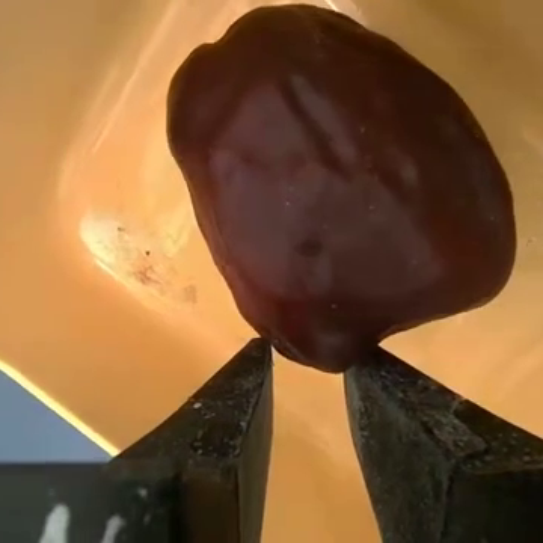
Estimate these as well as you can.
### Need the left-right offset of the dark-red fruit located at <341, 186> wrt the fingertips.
0.3 centimeters right.

